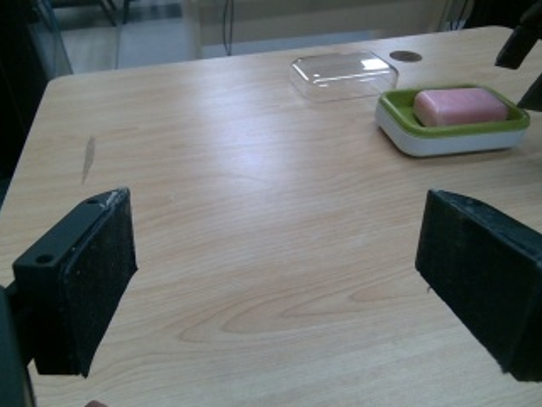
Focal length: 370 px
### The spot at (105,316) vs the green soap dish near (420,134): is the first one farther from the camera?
Nope.

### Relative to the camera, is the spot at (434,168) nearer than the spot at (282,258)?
Nope.

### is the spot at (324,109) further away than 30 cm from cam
Yep.

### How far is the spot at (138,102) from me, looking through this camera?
47.5 cm from the camera.

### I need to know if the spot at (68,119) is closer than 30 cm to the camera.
Nope.

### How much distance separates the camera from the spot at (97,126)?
Close to 43.0 cm.

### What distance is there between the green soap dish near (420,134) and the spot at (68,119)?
It's about 40.7 cm.

